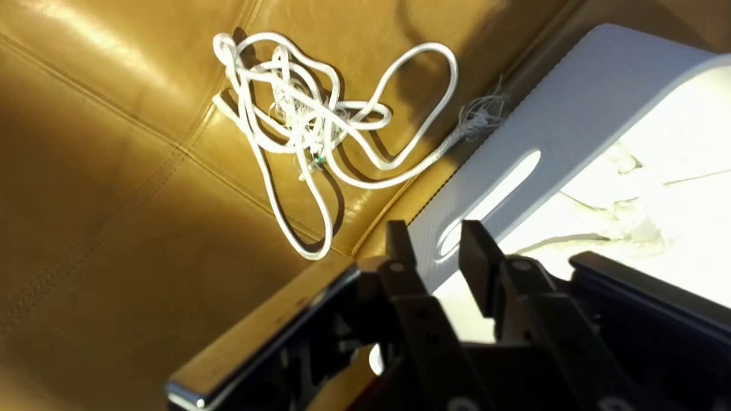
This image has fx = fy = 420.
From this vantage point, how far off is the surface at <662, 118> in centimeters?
35cm
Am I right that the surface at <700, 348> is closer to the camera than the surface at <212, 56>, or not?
yes
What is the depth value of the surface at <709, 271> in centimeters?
41cm
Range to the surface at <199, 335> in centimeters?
34cm
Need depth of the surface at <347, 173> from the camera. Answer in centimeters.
43cm
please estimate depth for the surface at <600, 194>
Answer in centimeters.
38cm
